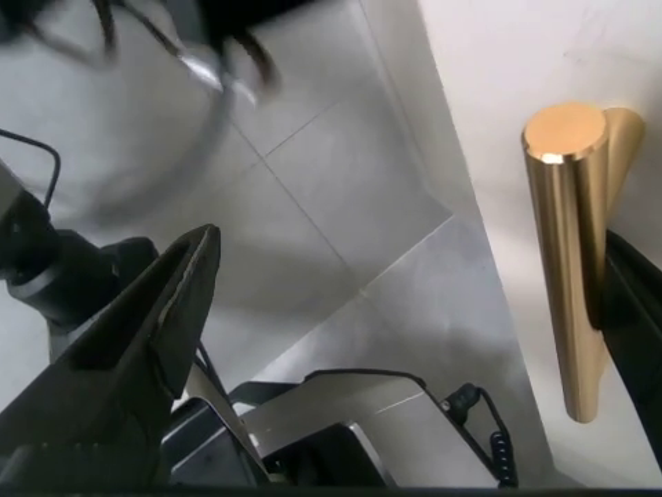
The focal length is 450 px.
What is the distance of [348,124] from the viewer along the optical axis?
2.125ft

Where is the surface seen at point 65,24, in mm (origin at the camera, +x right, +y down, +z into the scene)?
(-263, -223, 466)

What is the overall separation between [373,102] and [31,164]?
43.0cm

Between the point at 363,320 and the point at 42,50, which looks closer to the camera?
the point at 42,50

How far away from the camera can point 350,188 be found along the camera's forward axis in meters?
0.727

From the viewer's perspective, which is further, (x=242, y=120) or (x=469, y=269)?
(x=469, y=269)

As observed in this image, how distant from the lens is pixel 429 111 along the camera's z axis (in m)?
0.683

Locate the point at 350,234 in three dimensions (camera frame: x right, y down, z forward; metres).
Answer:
(0.036, -0.025, 0.790)

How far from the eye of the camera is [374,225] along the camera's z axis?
798mm

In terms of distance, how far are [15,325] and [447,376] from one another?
0.640m

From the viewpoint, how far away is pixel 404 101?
65.8cm

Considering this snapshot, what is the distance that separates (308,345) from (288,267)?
8.66 inches

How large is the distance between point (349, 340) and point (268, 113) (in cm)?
47.3

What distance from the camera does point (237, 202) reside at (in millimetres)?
666

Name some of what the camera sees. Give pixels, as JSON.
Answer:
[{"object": "handle", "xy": [571, 249]}]

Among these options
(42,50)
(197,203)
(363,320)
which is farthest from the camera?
(363,320)

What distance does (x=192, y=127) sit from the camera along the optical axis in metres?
0.573

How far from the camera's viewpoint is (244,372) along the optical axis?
89.6cm
